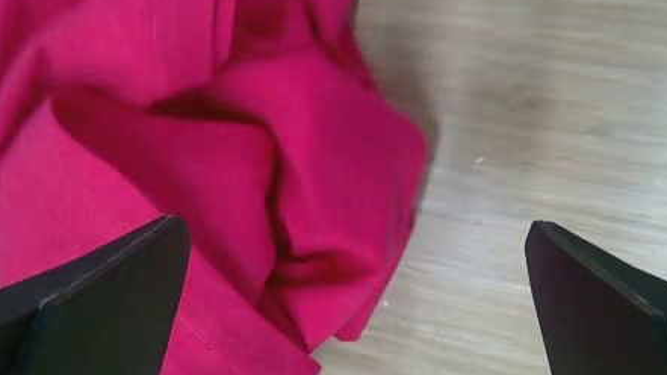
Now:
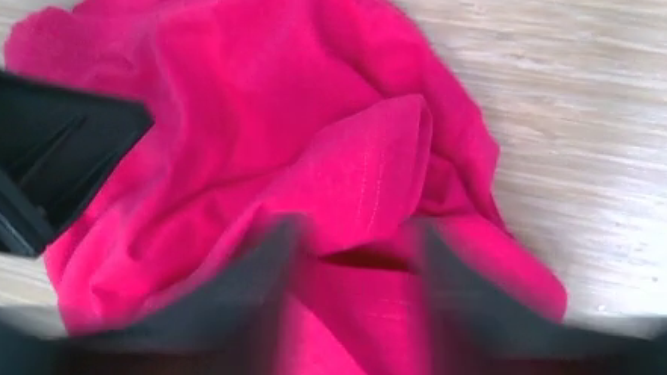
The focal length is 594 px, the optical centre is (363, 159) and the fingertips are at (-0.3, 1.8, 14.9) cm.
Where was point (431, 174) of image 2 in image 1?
[266, 11]
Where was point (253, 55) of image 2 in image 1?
out of view
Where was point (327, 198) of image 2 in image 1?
[115, 36]
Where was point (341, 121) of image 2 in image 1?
out of view
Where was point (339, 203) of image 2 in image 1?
[130, 41]
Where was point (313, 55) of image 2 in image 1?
out of view
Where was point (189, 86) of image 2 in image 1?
out of view
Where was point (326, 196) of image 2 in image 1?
[113, 33]
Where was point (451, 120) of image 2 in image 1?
out of view
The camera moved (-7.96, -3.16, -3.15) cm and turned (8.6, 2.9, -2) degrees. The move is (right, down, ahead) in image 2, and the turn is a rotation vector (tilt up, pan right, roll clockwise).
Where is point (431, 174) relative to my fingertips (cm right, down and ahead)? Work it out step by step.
Same point in image 1: (266, 11)
Lens distortion: small
Corrected for the turn = (266, 11) rotated by (-8.6, -2.9, 2) degrees = (241, 98)
Shift in x = 241 − 431 = -190 px
Pixels from centre = 241 − 363 = -122 px
Depth = (focal length × move right − pixels from centre × move ahead) / shift = (594 × (-7.96) − (-122) × (-3.15)) / (-190) = (-4728.24 − 384.3) / (-190) = -5112.54 / (-190) = 26.9 cm
Right of the camera = (x − centre x) × depth / focal length = (431 − 363) × 26.9 / 594 = 3.1 cm
Down from the camera = (y − centre y) × depth / focal length = (174 − 159) × 26.9 / 594 = 0.7 cm
From the fingertips = (right, down, depth) − fingertips = (3.1, 0.7, 26.9) − (-0.3, 1.8, 14.9) = (3.4, -1.1, 12.0) cm
Between the fingers? no
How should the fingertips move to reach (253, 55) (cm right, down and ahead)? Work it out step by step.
Same point in image 1: out of view, so can't triangulate
Estimated depth ≈ 29.4 cm
Right of the camera = (x − centre x) × depth / focal length = (253 − 363) × 29.4 / 594 = -5.4 cm
Down from the camera = (y − centre y) × depth / focal length = (55 − 159) × 29.4 / 594 = -5.1 cm
From the fingertips = (right, down, depth) − fingertips = (-5.4, -5.1, 29.4) − (-0.3, 1.8, 14.9) = (-5.1, -6.9, 14.5) cm
Between the fingers? no
